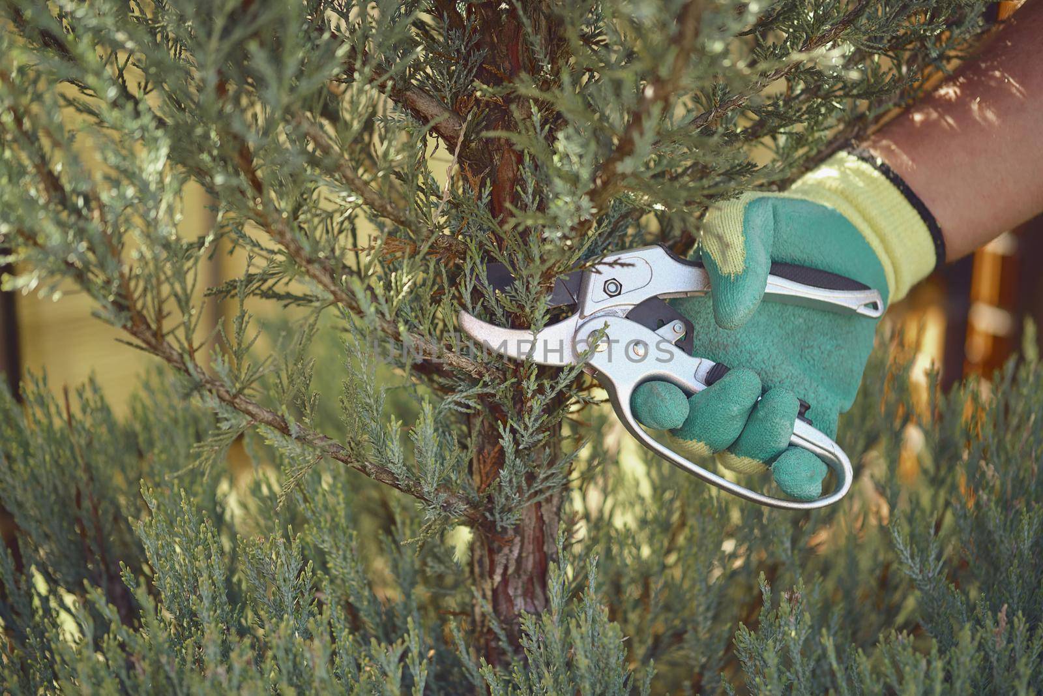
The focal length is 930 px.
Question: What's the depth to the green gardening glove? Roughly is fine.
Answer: Its depth is about 46 centimeters.

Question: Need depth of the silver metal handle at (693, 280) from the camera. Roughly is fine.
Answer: Roughly 43 centimeters.

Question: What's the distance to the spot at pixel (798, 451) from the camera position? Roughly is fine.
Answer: It's roughly 43 centimeters from the lens.

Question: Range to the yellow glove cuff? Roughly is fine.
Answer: Looks like 48 centimeters.

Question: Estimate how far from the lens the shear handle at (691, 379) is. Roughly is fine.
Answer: Roughly 44 centimeters from the viewpoint.

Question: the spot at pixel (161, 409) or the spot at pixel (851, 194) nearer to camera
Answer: The spot at pixel (851, 194) is the nearer one.

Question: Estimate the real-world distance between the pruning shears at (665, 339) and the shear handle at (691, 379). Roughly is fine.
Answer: About 2 centimeters.

